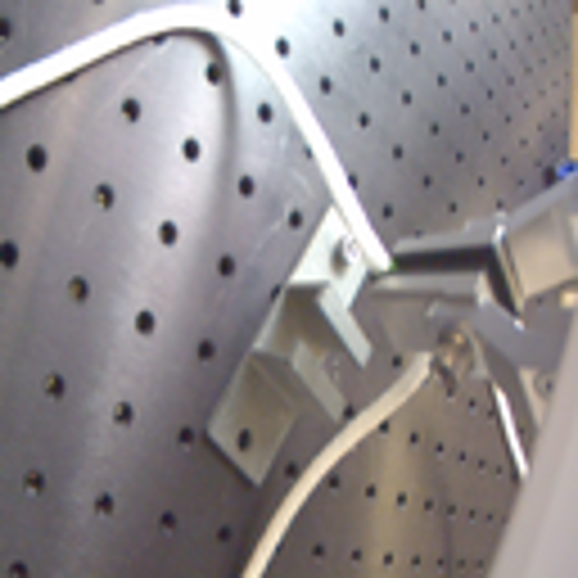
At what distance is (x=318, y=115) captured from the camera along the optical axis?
0.20m

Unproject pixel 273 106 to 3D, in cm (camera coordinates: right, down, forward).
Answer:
(-0.8, -5.7, 18.7)

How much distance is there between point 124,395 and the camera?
153 mm

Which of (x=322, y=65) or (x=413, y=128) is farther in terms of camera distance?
(x=413, y=128)

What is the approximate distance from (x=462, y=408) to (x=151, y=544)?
18.6cm

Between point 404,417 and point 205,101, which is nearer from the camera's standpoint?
point 205,101

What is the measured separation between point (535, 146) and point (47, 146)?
1.063ft

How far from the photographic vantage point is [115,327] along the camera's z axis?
5.96 inches

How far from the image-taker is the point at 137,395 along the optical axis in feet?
0.51

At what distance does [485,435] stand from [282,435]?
15.9 cm

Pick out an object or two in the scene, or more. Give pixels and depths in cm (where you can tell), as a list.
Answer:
- metal bracket fixture [291, 358]: 16.0 cm
- cable [304, 115]

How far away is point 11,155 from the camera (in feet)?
0.42

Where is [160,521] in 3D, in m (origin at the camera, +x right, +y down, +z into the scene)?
(-0.049, 0.063, 0.162)

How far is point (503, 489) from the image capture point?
0.30 m

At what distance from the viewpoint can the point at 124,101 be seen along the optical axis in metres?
0.15

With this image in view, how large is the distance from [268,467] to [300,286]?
55 millimetres

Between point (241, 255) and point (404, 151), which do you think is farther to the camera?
point (404, 151)

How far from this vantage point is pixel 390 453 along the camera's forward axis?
229 millimetres
